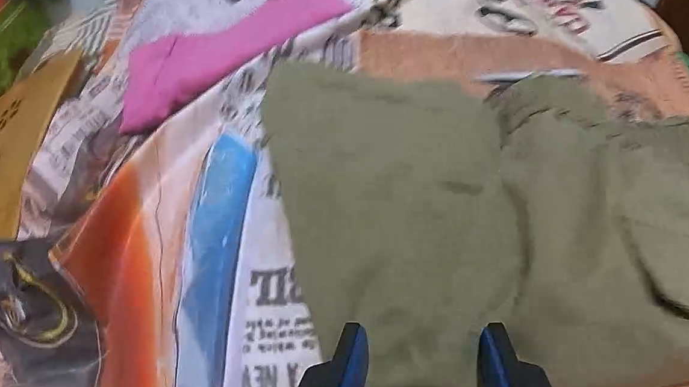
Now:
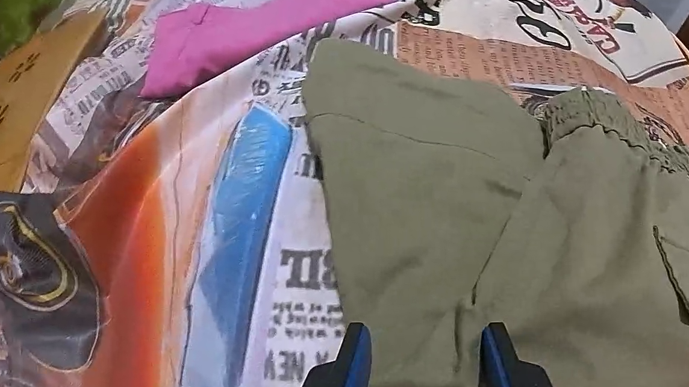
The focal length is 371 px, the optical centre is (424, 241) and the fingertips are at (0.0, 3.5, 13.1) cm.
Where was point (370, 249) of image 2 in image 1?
[334, 261]
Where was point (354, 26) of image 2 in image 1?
[315, 40]
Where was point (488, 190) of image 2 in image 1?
[449, 189]
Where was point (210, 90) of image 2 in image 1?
[182, 120]
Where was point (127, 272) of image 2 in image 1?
[120, 303]
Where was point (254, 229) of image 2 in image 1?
[226, 253]
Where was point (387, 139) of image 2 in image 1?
[344, 151]
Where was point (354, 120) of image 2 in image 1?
[310, 137]
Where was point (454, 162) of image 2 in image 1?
[412, 166]
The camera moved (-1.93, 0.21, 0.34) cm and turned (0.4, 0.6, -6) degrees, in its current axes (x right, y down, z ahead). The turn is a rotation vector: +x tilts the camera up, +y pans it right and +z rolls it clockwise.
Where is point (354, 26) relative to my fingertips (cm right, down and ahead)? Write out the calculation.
Same point in image 1: (315, 40)
Lens distortion: too large to triangulate
Depth ≈ 26.3 cm
Right of the camera ≈ -5.7 cm
Down from the camera ≈ -17.6 cm
Offset = (right, down, depth) − fingertips = (-5.7, -17.6, 26.3) − (0.0, 3.5, 13.1) = (-5.7, -21.1, 13.2) cm
Between the fingers? no
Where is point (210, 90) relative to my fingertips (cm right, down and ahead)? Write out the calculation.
Same point in image 1: (182, 120)
Lens distortion: too large to triangulate
Depth ≈ 20.9 cm
Right of the camera ≈ -14.8 cm
Down from the camera ≈ -10.4 cm
Offset = (right, down, depth) − fingertips = (-14.8, -10.4, 20.9) − (0.0, 3.5, 13.1) = (-14.8, -13.9, 7.8) cm
Between the fingers? no
